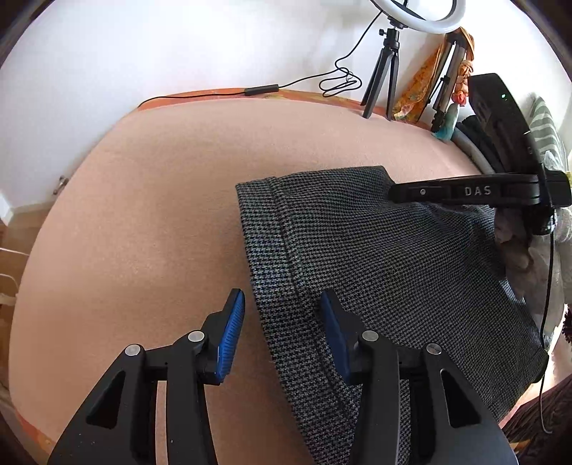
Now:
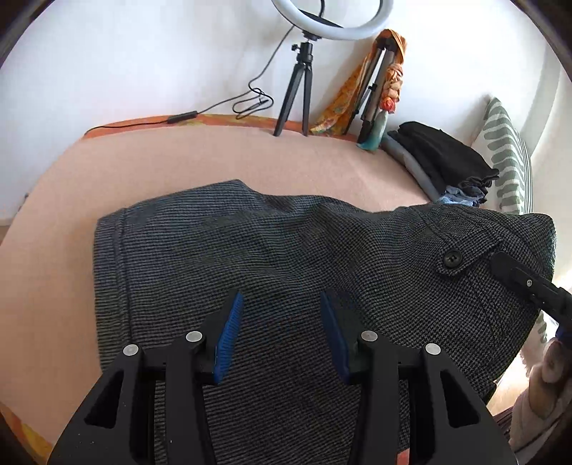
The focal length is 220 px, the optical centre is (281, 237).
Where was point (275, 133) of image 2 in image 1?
[365, 115]
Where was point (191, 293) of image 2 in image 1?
[374, 278]
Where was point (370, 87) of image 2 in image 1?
[442, 78]
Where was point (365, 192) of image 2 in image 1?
hidden
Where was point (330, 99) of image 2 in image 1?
[405, 86]
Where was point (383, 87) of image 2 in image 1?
[455, 81]
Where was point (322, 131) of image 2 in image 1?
[401, 117]
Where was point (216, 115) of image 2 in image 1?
[296, 91]
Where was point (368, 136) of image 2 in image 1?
[441, 126]
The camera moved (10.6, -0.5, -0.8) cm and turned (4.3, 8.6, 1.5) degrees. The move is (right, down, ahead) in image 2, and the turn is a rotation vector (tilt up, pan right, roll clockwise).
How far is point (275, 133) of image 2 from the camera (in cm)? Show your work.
Match in image 1: (365, 115)
Lens distortion: too large to triangulate
Depth by eye ≈ 38.1 cm
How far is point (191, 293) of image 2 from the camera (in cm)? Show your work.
Match in image 1: (374, 278)
Lens distortion: too large to triangulate
Depth by eye ≈ 14.5 cm
